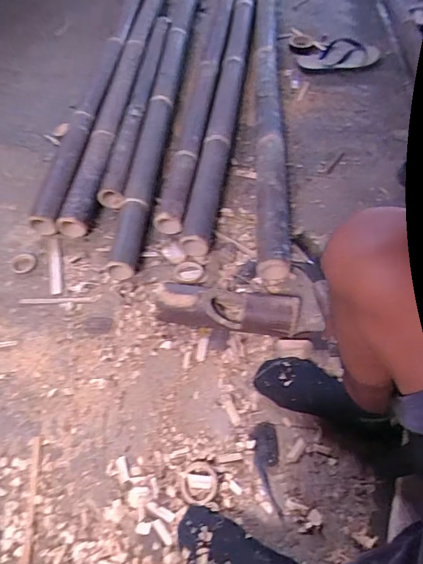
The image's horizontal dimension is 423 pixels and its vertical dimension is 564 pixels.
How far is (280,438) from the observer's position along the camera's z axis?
691 mm

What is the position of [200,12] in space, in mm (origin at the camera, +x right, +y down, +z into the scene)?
(-44, -1052, 1548)

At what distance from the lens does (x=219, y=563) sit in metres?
0.563

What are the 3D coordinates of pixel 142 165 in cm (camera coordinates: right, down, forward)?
(-18.4, -31.3, 106.5)

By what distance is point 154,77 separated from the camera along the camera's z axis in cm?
125.9

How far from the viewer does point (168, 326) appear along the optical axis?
81.3 cm

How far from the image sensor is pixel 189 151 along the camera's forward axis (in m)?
1.014

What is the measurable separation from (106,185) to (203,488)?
0.726 m

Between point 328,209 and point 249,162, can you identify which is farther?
point 249,162

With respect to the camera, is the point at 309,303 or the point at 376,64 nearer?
the point at 309,303

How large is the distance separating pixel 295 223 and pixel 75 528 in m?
0.756

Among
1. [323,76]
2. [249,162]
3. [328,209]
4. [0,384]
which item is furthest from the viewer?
[323,76]

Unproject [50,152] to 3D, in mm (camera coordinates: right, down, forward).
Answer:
(-470, -378, 1159)

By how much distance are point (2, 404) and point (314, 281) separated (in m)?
0.662

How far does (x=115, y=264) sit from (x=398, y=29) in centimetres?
129.2

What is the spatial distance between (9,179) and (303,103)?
0.896m

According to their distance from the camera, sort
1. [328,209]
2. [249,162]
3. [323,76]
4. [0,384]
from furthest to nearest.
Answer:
[323,76] → [249,162] → [328,209] → [0,384]

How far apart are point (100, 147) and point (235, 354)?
0.657m

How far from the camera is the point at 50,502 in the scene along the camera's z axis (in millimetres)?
650

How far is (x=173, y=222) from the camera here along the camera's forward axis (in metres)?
0.918

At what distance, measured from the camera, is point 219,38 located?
56.22 inches

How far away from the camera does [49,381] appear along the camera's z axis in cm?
76.6

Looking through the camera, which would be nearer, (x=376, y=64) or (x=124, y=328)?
(x=124, y=328)
